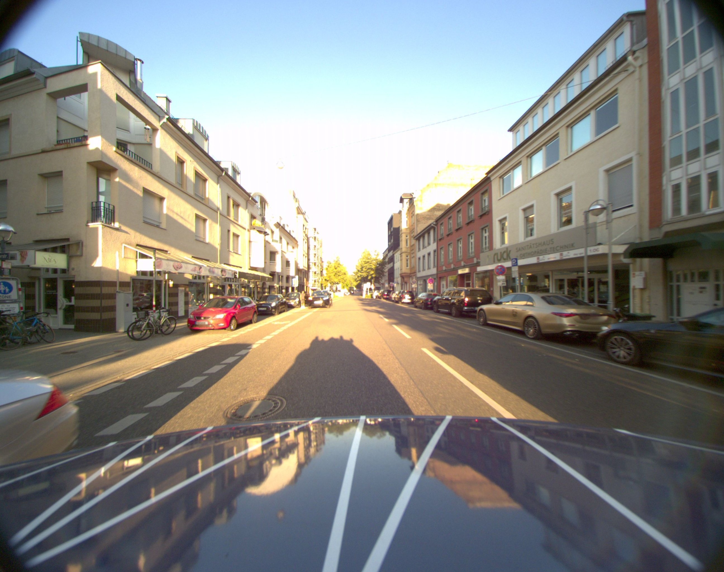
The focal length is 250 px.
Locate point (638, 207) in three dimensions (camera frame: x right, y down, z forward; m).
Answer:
(9.66, -2.85, 8.92)

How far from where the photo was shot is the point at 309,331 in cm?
1053

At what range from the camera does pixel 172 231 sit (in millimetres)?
13805

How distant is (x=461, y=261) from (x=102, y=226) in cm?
2377

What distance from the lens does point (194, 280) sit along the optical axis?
1625cm

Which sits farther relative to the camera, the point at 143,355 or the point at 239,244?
the point at 239,244

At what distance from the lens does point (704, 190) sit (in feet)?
23.1

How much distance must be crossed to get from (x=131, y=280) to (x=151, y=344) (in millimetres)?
4999

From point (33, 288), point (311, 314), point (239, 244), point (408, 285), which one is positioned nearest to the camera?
point (33, 288)

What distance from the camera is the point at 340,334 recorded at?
9.48 meters

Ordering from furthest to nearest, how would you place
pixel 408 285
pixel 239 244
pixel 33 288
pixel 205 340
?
1. pixel 408 285
2. pixel 239 244
3. pixel 33 288
4. pixel 205 340

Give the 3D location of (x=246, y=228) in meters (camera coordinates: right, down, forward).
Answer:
(-10.80, -5.55, 23.54)

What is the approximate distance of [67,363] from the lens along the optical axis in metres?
6.52

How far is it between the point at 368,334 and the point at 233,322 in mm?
5876

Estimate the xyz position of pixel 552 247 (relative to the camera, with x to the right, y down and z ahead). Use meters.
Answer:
(8.50, -1.83, 11.41)

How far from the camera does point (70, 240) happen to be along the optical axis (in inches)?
399

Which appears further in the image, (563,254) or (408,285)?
(408,285)

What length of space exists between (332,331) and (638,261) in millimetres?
10498

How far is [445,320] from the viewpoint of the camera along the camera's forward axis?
45.2 ft

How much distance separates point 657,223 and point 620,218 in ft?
4.30

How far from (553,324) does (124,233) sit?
16456mm

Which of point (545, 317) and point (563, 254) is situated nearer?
point (545, 317)

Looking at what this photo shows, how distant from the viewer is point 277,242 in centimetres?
3176
